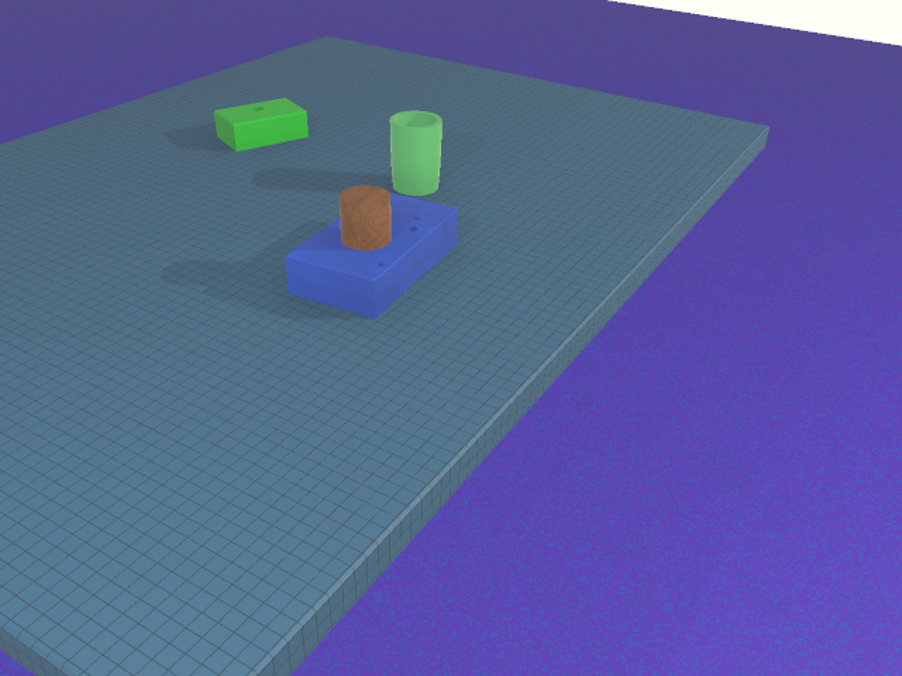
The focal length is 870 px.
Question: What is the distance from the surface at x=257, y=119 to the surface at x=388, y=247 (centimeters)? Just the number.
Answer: 35.4

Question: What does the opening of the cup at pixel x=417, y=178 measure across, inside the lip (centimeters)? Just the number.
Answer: 4.4

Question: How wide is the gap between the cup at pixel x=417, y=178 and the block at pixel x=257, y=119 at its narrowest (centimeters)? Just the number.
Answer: 16.4

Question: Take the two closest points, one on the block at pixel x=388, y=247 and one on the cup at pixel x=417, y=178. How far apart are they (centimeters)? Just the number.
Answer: 7.2

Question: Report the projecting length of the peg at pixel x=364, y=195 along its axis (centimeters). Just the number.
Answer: 4.0

